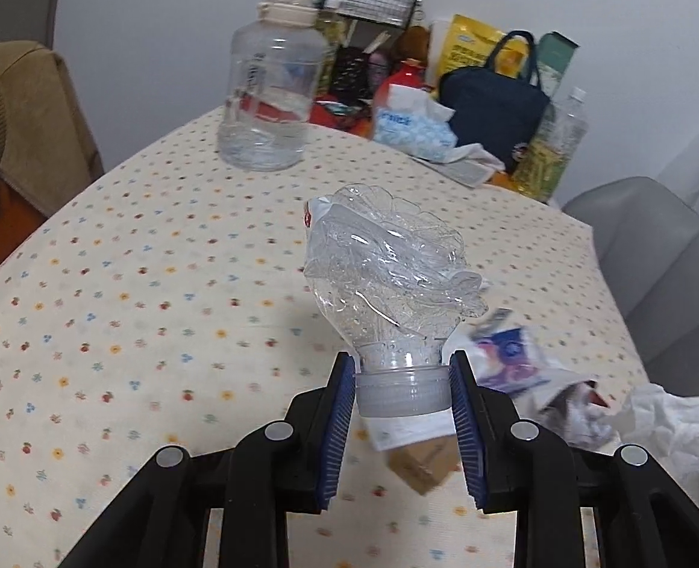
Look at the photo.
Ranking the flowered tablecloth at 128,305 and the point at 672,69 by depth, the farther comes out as the point at 672,69.
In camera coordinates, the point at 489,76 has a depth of 592 mm.
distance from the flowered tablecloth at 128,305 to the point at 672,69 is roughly 1365 mm
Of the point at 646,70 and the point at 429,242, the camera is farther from the point at 646,70.
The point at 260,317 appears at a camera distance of 274 mm.
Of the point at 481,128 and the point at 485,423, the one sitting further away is the point at 481,128.
